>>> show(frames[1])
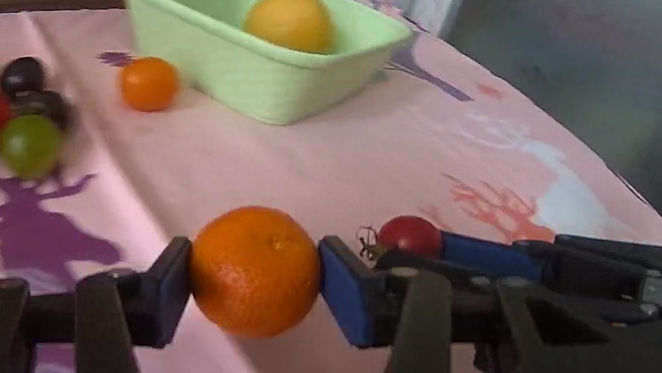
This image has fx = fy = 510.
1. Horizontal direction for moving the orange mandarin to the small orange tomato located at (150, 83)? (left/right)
left
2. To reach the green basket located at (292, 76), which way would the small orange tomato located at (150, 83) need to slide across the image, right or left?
right
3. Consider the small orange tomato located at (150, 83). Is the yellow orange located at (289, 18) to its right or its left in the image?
right
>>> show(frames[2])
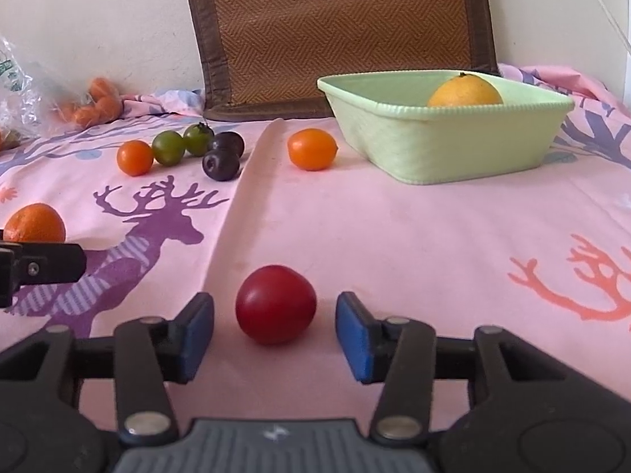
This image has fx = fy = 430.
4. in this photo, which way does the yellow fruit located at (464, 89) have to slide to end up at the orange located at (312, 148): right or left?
left
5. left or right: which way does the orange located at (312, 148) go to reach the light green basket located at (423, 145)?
right
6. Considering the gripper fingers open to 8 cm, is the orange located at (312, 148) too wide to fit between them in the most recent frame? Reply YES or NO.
NO
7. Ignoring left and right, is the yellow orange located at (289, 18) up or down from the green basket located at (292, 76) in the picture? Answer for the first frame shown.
up
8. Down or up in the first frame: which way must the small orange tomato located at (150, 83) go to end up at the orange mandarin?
down
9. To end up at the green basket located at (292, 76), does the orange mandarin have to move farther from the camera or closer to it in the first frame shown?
farther
